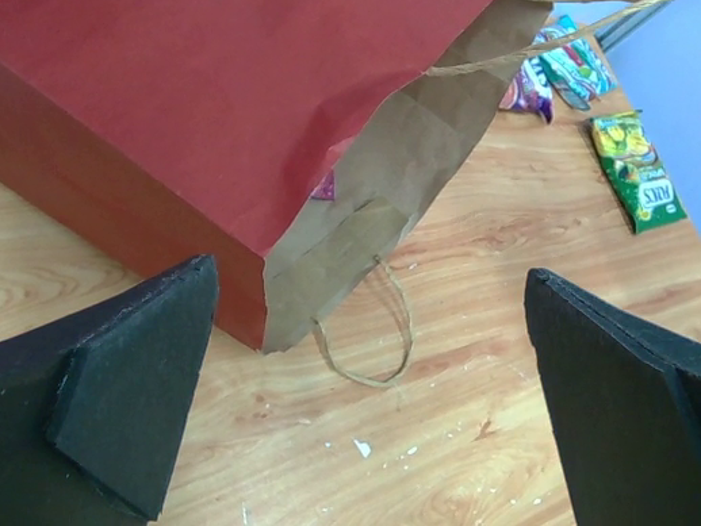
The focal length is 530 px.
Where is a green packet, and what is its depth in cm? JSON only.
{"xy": [631, 164], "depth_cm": 69.7}
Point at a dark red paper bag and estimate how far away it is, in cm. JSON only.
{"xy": [160, 62], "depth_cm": 24.3}
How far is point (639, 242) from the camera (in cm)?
67.4
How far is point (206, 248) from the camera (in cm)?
23.2
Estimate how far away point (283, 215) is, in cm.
21.0
